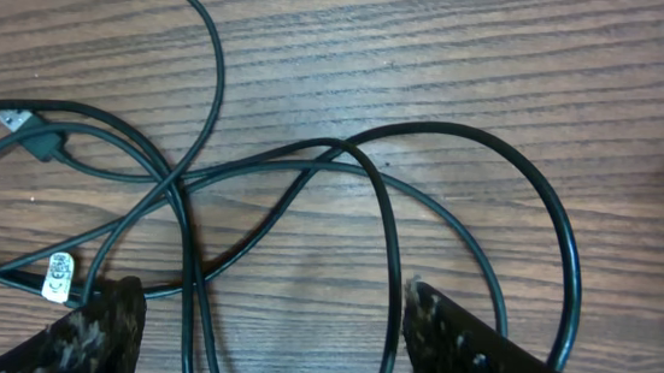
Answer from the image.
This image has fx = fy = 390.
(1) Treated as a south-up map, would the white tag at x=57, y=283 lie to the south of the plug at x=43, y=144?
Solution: no
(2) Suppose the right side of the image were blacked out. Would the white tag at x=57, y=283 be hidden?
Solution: no
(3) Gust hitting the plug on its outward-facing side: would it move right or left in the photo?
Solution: right
